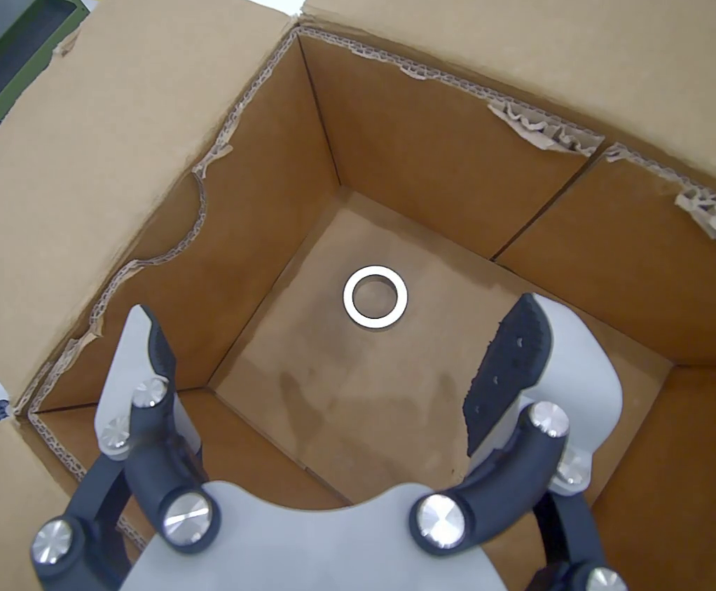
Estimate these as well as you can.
Operator: Please tell me the depth of point <255, 173> as seen from the camera.
Robot: 188 millimeters
Operator: Say whether point <618, 444> is located less than 400 millimeters from the camera that shot this. Return a boolean.
Robot: true
Operator: Judge whether point <21, 446> lies more than 200 millimeters away from the camera. Return a boolean.
Robot: false
Operator: Distance of point <295, 328> from the lens?
Robot: 280 millimeters
